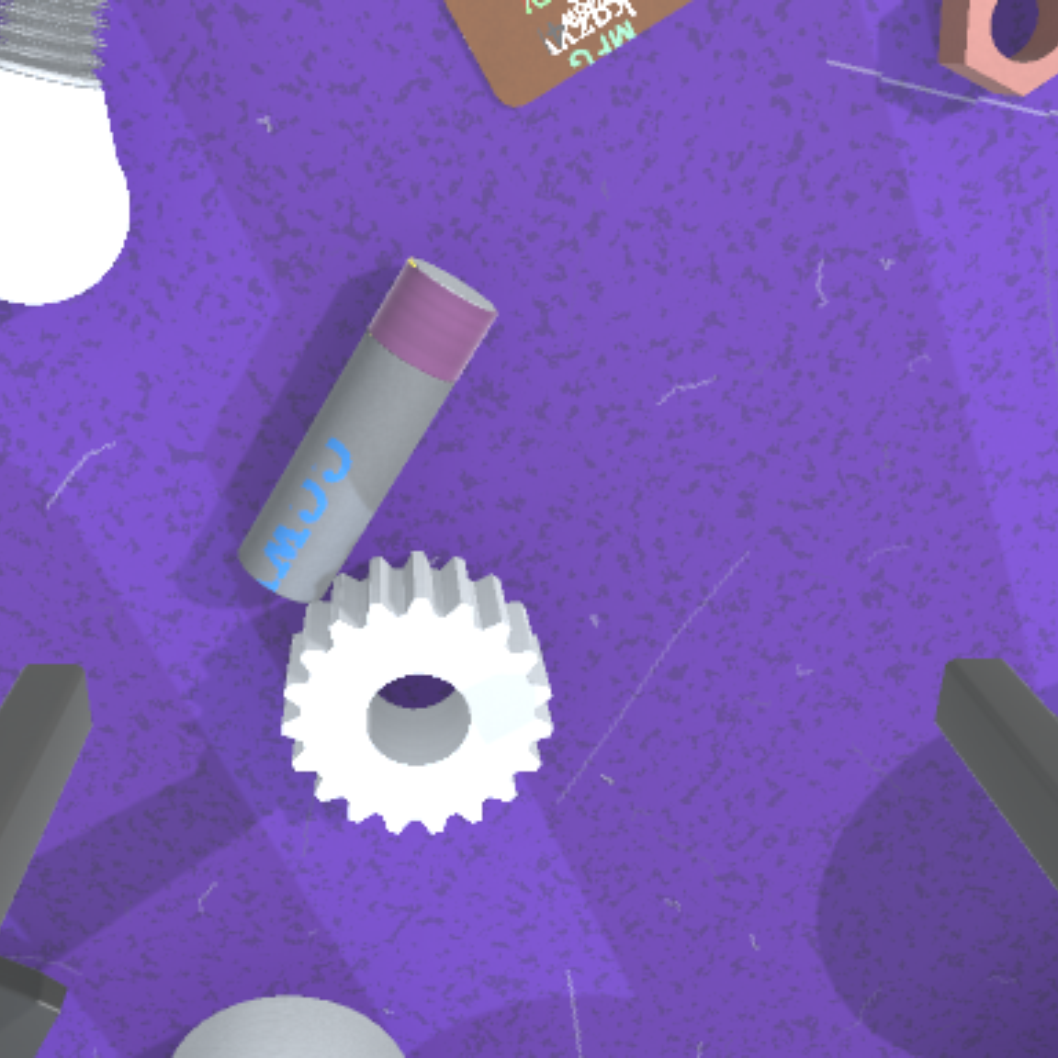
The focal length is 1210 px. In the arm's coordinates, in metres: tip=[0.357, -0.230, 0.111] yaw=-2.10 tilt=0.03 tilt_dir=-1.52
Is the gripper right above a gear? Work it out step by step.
Gear: at (431, 739)
Where the gripper would land: (475, 499)
Error right in the image ≈ -0.007 m
Error up in the image ≈ -0.036 m
Image right, in the arm's axes = (cos(yaw), sin(yaw)) = (cos(-2.10), sin(-2.10)) = (-0.505, -0.863)
Image up, in the arm's axes = (-sin(yaw), cos(yaw)) = (0.863, -0.505)
Move = error right × image right + error up × image up = -0.007 × (-0.505, -0.863) + (-0.036) × (0.863, -0.505) = (-0.028, 0.024) m
Goal = tip + move = (0.357, -0.230) + (-0.028, 0.024) = (0.329, -0.206) m
Distance to move = √((-0.028)² + 0.024²) = 0.037 m
Lined up (within 0.02 m)? 0.037 ≥ 0.02, so no
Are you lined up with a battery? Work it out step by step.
Battery: at (365, 431)
Where the gripper would land: (475, 499)
Error right in the image ≈ -0.016 m
Error up in the image ≈ 0.015 m
Image right, in the arm's axes = (cos(yaw), sin(yaw)) = (cos(-2.10), sin(-2.10)) = (-0.505, -0.863)
Image up, in the arm's axes = (-sin(yaw), cos(yaw)) = (0.863, -0.505)
Move = error right × image right + error up × image up = -0.016 × (-0.505, -0.863) + 0.015 × (0.863, -0.505) = (0.021, 0.006) m
Goal = tip + move = (0.357, -0.230) + (0.021, 0.006) = (0.378, -0.224) m
Distance to move = √(0.021² + 0.006²) = 0.022 m
Lined up (within 0.02 m)? 0.022 ≥ 0.02, so no
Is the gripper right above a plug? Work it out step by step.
Plug: at (6, 1012)
Where the gripper would land: (475, 499)
Error right in the image ≈ -0.080 m
Error up in the image ≈ -0.091 m
Image right, in the arm's axes = (cos(yaw), sin(yaw)) = (cos(-2.10), sin(-2.10)) = (-0.505, -0.863)
Image up, in the arm's axes = (-sin(yaw), cos(yaw)) = (0.863, -0.505)
Move = error right × image right + error up × image up = -0.080 × (-0.505, -0.863) + (-0.091) × (0.863, -0.505) = (-0.038, 0.115) m
Goal = tip + move = (0.357, -0.230) + (-0.038, 0.115) = (0.319, -0.115) m
Distance to move = √((-0.038)² + 0.115²) = 0.121 m
Lined up (within 0.02 m)? 0.121 ≥ 0.02, so no
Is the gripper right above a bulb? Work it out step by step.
Bulb: at (31, 163)
Where the gripper would land: (475, 499)
Error right in the image ≈ -0.054 m
Error up in the image ≈ 0.052 m
Image right, in the arm's axes = (cos(yaw), sin(yaw)) = (cos(-2.10), sin(-2.10)) = (-0.505, -0.863)
Image up, in the arm's axes = (-sin(yaw), cos(yaw)) = (0.863, -0.505)
Move = error right × image right + error up × image up = -0.054 × (-0.505, -0.863) + 0.052 × (0.863, -0.505) = (0.072, 0.020) m
Goal = tip + move = (0.357, -0.230) + (0.072, 0.020) = (0.429, -0.210) m
Distance to move = √(0.072² + 0.020²) = 0.075 m
Lined up (within 0.02 m)? 0.075 ≥ 0.02, so no
